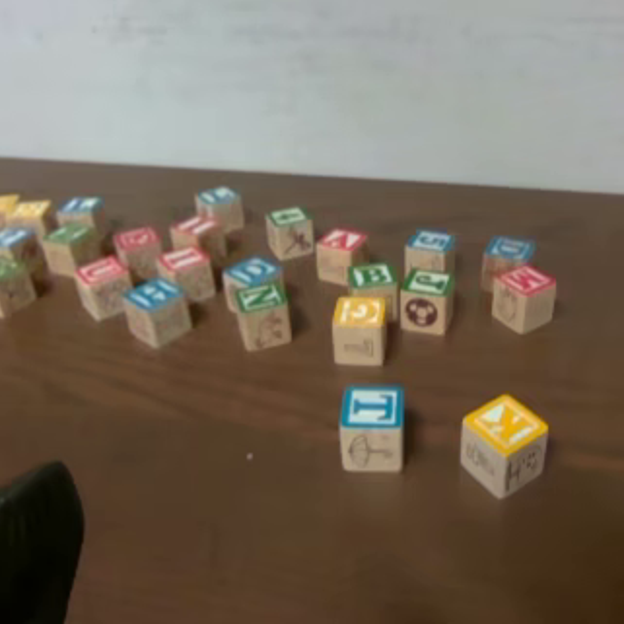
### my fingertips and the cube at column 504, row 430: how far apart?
It's 21.5 centimeters.

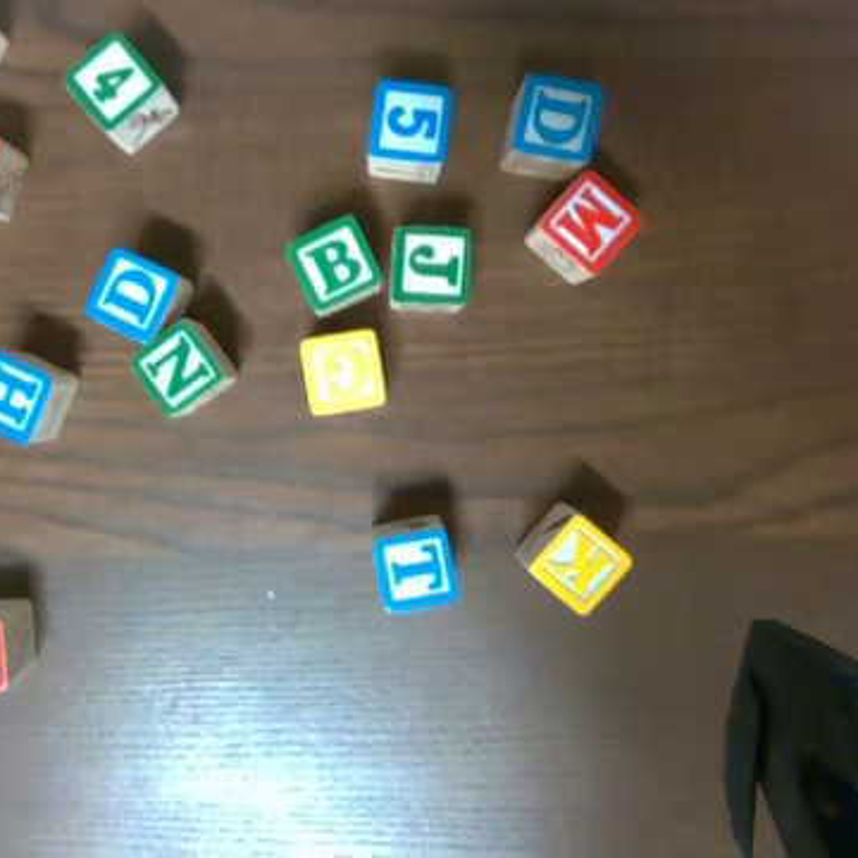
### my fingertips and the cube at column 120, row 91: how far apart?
It's 28.0 centimeters.

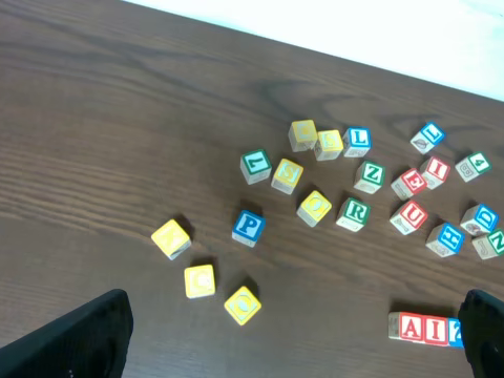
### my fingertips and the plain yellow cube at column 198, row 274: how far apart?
It's 29.3 centimeters.

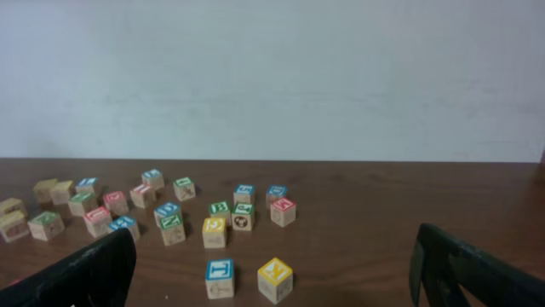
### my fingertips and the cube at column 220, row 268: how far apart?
It's 25.5 centimeters.

